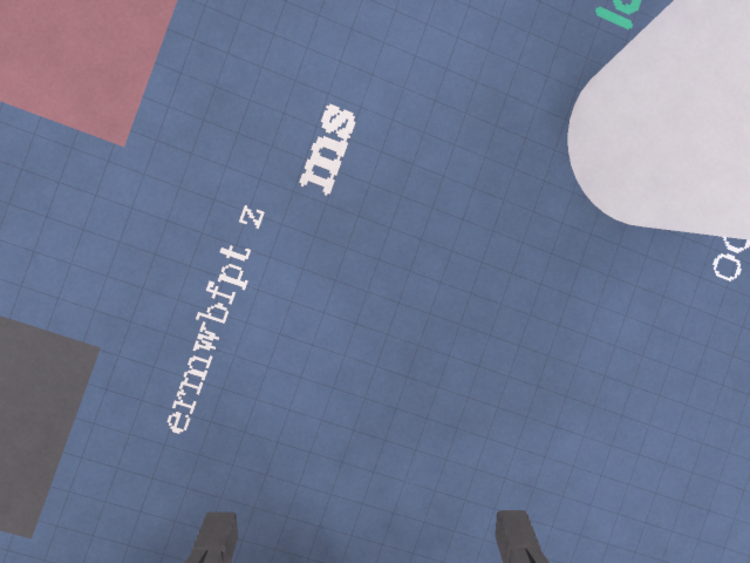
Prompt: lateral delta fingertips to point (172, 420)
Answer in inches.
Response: 2.3 in to the left.

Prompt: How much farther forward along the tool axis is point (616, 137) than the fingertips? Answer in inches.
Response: 0.9 in.

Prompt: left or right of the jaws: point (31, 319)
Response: Left.

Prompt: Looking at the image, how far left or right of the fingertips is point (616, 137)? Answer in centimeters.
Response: 6.6 cm to the right.

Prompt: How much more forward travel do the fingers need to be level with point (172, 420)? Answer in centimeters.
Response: 2.1 cm.

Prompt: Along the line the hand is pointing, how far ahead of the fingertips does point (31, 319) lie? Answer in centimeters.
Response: 2.4 cm.

